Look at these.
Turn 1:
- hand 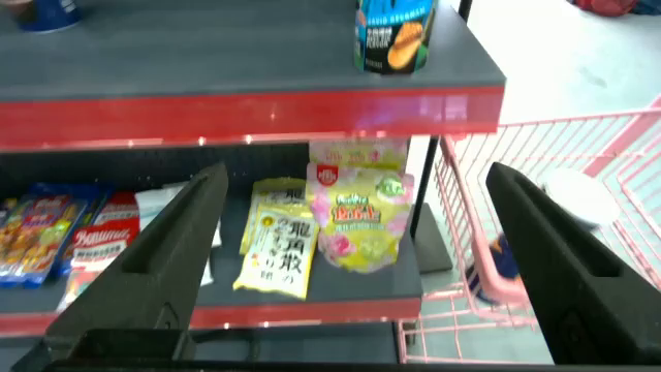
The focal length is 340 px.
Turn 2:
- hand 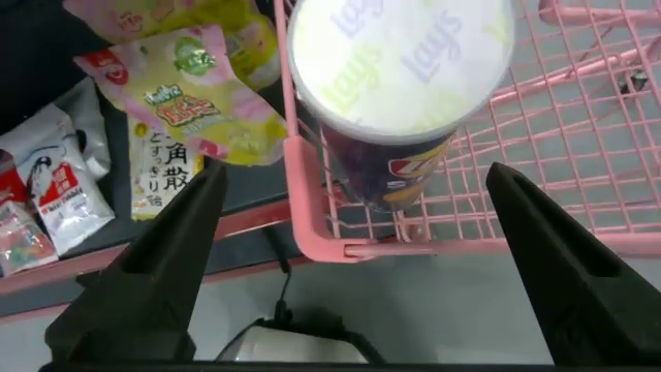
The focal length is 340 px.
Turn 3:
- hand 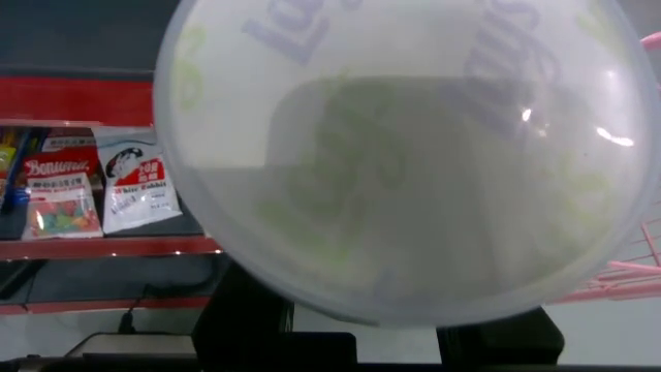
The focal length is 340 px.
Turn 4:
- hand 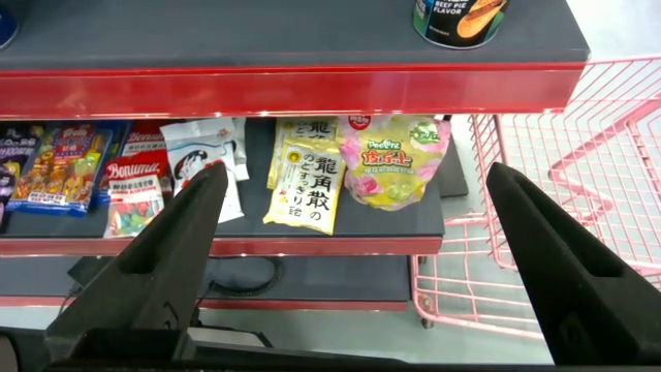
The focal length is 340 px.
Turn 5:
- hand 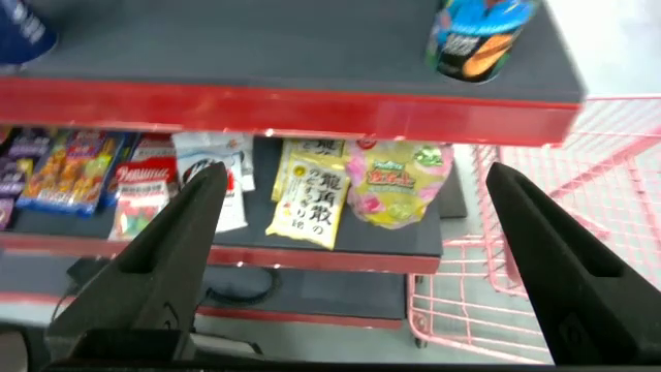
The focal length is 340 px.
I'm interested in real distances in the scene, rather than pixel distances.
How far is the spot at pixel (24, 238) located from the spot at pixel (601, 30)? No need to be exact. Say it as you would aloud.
two hundred fifty-eight centimetres
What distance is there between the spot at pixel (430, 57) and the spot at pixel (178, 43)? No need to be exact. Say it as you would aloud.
twenty-two centimetres
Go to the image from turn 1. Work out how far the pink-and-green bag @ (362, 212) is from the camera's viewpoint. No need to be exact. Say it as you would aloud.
fifty-five centimetres
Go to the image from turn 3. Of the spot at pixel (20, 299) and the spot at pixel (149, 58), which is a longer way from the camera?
the spot at pixel (20, 299)
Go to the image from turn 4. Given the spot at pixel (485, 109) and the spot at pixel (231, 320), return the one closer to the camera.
the spot at pixel (485, 109)
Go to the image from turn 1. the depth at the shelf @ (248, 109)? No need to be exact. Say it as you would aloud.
twenty-eight centimetres
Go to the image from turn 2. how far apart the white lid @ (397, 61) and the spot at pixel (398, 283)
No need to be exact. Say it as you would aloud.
eighty-five centimetres
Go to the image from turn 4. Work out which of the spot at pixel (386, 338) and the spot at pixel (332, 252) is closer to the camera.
the spot at pixel (332, 252)
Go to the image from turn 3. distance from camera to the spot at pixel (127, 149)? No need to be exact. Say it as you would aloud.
sixty-five centimetres
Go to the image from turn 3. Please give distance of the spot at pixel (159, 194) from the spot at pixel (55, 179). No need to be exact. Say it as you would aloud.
eighteen centimetres
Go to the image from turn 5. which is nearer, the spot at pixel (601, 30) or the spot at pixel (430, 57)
the spot at pixel (430, 57)
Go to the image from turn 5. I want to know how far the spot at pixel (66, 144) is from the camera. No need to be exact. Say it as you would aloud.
seventy-two centimetres
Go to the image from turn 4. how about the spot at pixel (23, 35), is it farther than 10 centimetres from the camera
yes
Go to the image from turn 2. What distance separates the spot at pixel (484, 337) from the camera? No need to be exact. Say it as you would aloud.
eighty centimetres
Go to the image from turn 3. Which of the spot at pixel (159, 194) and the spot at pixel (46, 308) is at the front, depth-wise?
the spot at pixel (159, 194)
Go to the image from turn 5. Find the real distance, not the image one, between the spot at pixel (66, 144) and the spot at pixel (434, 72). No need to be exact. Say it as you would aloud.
seventy-nine centimetres
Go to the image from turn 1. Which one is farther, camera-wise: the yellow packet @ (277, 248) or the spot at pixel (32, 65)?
the yellow packet @ (277, 248)
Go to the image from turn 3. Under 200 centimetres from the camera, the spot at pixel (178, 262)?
yes
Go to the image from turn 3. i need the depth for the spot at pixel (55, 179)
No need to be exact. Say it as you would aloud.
sixty-one centimetres
